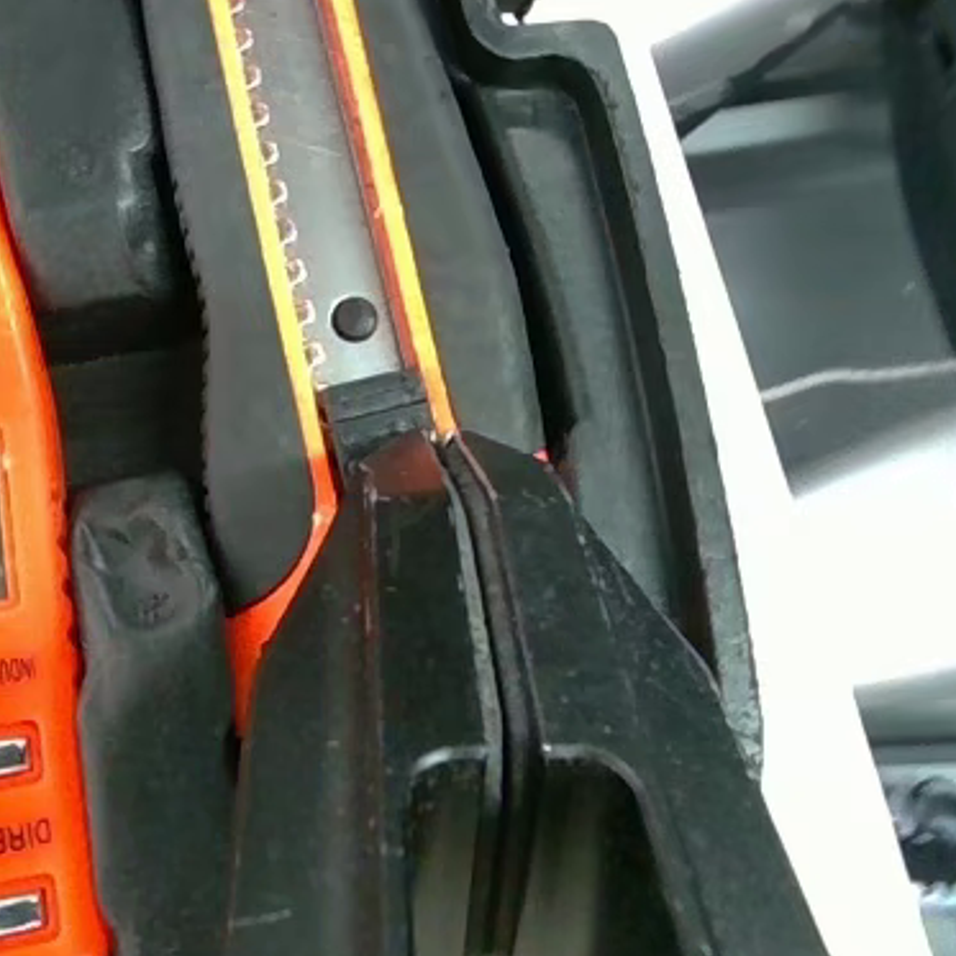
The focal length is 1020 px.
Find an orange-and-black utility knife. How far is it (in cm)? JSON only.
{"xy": [339, 221], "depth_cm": 11.3}
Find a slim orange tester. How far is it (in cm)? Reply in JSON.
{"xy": [14, 931], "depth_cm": 9.2}
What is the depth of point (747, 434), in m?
0.132
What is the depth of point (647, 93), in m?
0.143
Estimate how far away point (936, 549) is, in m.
0.303
